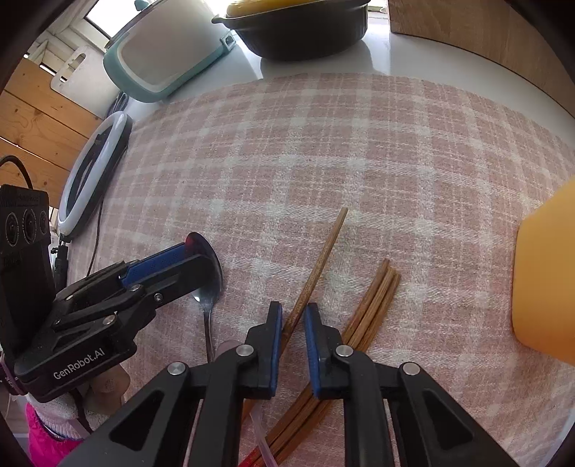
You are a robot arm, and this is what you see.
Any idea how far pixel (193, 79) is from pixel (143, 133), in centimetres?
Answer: They're about 10.8cm apart.
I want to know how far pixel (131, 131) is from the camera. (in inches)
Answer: It's 10.0in away.
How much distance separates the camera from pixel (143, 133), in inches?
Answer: Roughly 9.2in from the viewpoint.
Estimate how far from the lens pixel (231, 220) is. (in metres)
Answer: 0.155m or so.
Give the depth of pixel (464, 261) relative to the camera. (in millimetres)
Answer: About 104mm from the camera.
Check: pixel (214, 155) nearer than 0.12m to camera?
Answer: no
